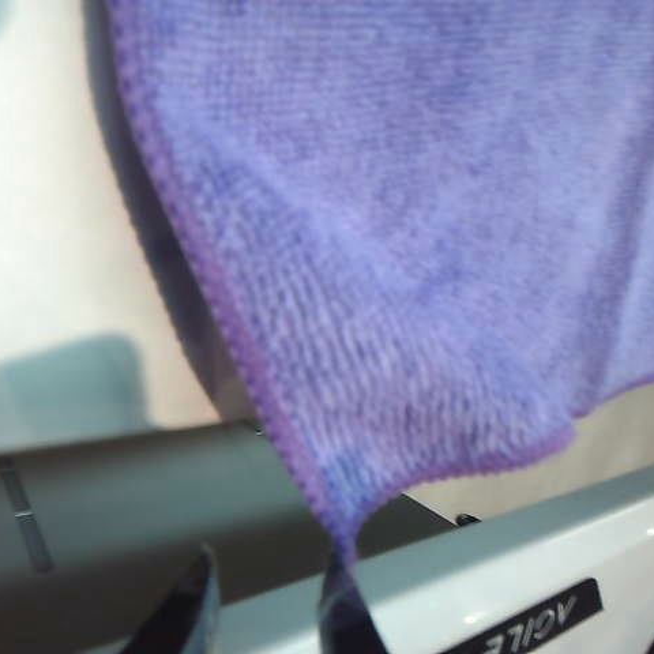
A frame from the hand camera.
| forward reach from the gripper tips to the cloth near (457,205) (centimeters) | 6.3 |
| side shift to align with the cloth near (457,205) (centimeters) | right 3.5 |
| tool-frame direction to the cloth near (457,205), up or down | up |
